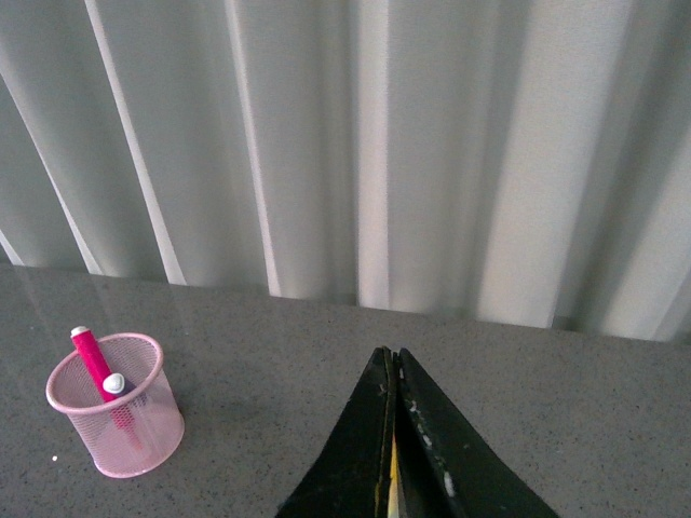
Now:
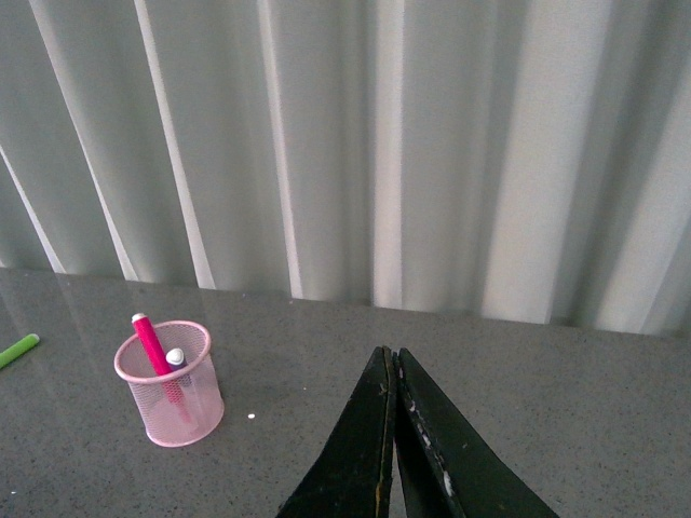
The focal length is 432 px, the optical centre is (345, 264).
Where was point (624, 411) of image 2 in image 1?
[635, 436]
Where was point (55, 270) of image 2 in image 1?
[13, 262]
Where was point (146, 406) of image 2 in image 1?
[90, 435]
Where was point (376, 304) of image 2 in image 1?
[361, 304]
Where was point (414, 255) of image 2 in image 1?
[402, 252]
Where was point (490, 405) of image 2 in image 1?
[484, 427]
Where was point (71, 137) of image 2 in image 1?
[17, 114]
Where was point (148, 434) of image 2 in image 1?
[95, 463]
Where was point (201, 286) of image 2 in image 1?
[170, 281]
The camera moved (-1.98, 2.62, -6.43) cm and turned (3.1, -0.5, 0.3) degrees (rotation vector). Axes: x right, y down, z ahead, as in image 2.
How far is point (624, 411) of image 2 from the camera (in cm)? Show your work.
Same point in image 1: (635, 436)
Lens distortion: small
Without the rotation = (635, 436) rotated by (-3.1, 0.5, -0.3) degrees = (648, 463)
Shift in y = 463 - 411 = 52 px
Pixels from centre = 463 - 264 = 199 px
Depth = (focal length * move down - pixels from centre * move ahead) / shift = (432 * 2.62 - 199 * (-6.43)) / 52 = (1131.84 - (-1279.57)) / 52 = 2411.41 / 52 = 46.4 cm
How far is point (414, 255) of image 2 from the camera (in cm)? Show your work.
Same point in image 1: (402, 252)
Lens distortion: small
Without the rotation = (402, 252) rotated by (-3.1, 0.5, -0.3) degrees = (406, 275)
Shift in y = 275 - 255 = 20 px
Pixels from centre = 275 - 264 = 11 px
Depth = (focal length * move down - pixels from centre * move ahead) / shift = (432 * 2.62 - 11 * (-6.43)) / 20 = (1131.84 - (-70.73)) / 20 = 1202.57 / 20 = 60.1 cm
